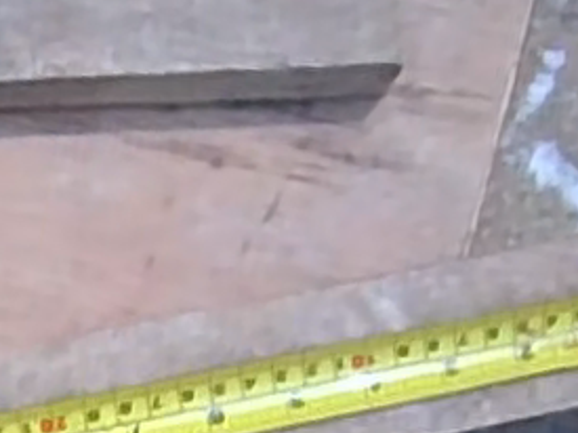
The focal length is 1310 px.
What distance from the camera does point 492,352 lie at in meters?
0.422

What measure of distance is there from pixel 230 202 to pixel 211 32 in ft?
0.201

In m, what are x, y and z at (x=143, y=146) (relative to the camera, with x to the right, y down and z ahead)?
(-0.050, -0.024, 0.451)

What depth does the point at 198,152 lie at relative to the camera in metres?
0.455

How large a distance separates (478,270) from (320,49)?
0.290 feet

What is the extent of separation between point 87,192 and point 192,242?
0.040 m

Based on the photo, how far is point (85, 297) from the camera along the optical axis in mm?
440

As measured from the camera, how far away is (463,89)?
476mm

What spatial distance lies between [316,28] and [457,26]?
0.233 feet

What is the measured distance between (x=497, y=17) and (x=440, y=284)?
11.4 cm

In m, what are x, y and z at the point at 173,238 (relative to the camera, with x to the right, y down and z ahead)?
(-0.040, 0.008, 0.448)

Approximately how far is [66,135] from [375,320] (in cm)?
12.4

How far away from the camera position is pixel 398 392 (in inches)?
16.35

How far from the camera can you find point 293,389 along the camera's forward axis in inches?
16.08

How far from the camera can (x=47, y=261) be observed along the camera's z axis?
439mm

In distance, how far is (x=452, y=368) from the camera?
1.377 feet

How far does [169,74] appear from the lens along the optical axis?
42.4 centimetres

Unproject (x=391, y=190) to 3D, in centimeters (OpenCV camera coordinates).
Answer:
(3.6, -0.9, 46.4)
